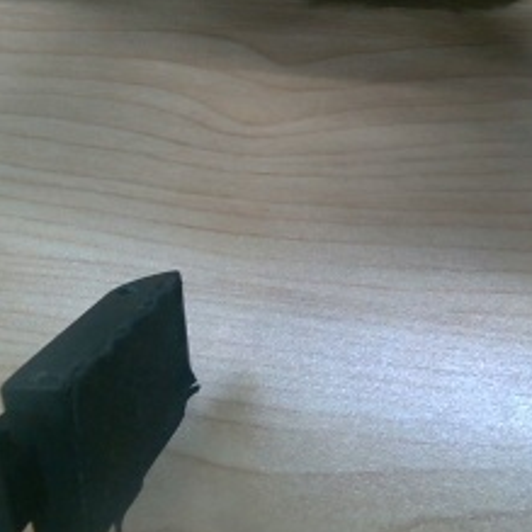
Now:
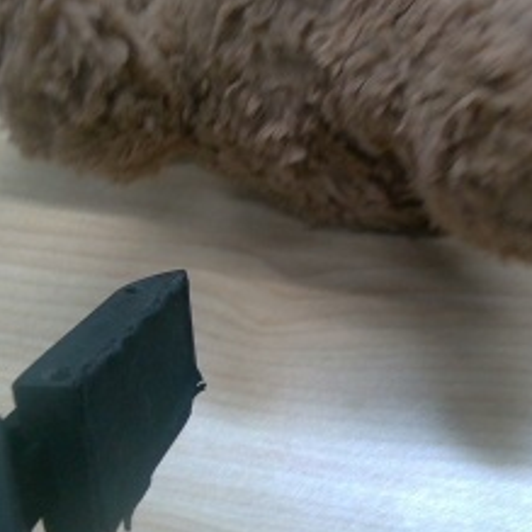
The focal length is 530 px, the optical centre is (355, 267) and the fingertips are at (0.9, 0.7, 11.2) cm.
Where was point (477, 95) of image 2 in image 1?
out of view
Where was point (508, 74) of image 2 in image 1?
out of view
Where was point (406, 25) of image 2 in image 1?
out of view
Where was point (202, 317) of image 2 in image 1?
[161, 119]
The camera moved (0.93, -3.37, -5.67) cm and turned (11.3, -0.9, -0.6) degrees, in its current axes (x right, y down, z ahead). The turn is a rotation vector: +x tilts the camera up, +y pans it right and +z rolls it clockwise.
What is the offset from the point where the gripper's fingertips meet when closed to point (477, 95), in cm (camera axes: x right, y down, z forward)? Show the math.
Match in image 1: out of view, so can't triangulate
Estimated depth ~ 14.4 cm
Right of the camera = (x - centre x) * depth / focal length = (477 - 355) * 14.4 / 530 = 3.3 cm
Down from the camera = (y - centre y) * depth / focal length = (95 - 267) * 14.4 / 530 = -4.7 cm
From the fingertips = (right, down, depth) - fingertips = (3.3, -4.7, 14.4) - (0.9, 0.7, 11.2) = (2.4, -5.4, 3.2) cm
Between the fingers? no
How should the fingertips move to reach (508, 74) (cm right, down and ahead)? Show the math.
Match in image 1: out of view, so can't triangulate
Estimated depth ~ 14.1 cm
Right of the camera = (x - centre x) * depth / focal length = (508 - 355) * 14.1 / 530 = 4.1 cm
Down from the camera = (y - centre y) * depth / focal length = (74 - 267) * 14.1 / 530 = -5.1 cm
From the fingertips = (right, down, depth) - fingertips = (4.1, -5.1, 14.1) - (0.9, 0.7, 11.2) = (3.2, -5.8, 2.9) cm
Between the fingers? no
